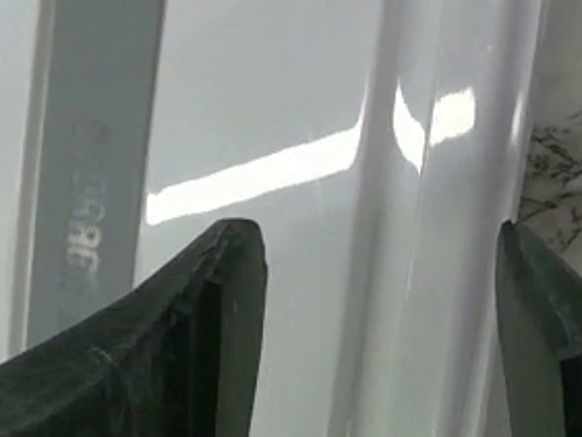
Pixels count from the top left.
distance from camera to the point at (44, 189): 24.5cm
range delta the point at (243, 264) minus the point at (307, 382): -8.3cm
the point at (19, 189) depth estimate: 24.8cm
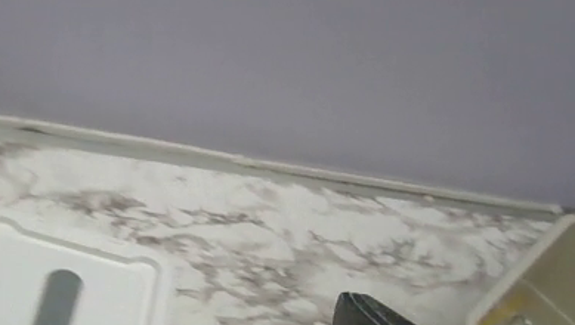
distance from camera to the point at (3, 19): 63.2cm
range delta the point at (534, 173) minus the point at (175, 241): 29.4cm
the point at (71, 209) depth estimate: 66.0cm
